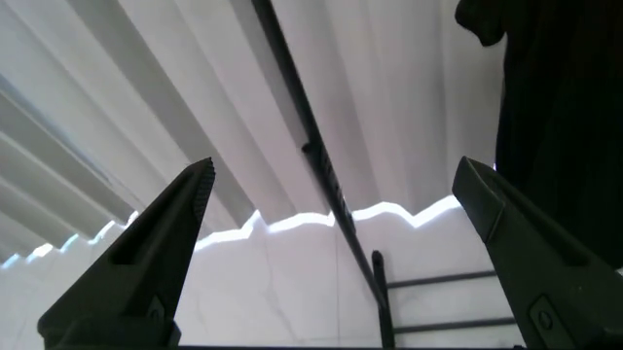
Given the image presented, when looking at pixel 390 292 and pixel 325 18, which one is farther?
pixel 390 292

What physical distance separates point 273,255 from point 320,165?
2.700 feet

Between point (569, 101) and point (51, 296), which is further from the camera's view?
point (51, 296)

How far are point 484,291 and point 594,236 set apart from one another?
1.473 ft

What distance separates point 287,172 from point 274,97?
333mm

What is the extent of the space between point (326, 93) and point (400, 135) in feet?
0.943

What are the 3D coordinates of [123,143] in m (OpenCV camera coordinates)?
(-0.654, -0.122, 1.097)

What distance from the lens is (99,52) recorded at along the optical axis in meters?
0.819

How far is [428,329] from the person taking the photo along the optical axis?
3.051 feet

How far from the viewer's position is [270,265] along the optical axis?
122.4cm

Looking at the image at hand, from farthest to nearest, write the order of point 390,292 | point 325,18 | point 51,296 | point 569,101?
point 51,296
point 390,292
point 325,18
point 569,101

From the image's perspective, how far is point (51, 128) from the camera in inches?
45.22

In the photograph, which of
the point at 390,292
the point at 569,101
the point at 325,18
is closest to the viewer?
the point at 569,101

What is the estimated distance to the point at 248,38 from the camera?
80.8 centimetres

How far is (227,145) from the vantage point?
3.588ft

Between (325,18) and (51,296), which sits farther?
(51,296)

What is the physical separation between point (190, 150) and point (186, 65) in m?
0.328

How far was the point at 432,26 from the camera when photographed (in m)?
0.777

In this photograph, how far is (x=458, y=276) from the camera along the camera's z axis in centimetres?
100.1

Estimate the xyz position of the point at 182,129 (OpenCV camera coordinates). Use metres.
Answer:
(-0.420, -0.160, 1.036)

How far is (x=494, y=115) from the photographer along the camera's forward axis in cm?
91.5

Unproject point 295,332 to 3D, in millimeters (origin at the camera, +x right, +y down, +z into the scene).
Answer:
(-47, 510, 1034)

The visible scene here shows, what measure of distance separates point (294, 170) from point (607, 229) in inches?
34.22
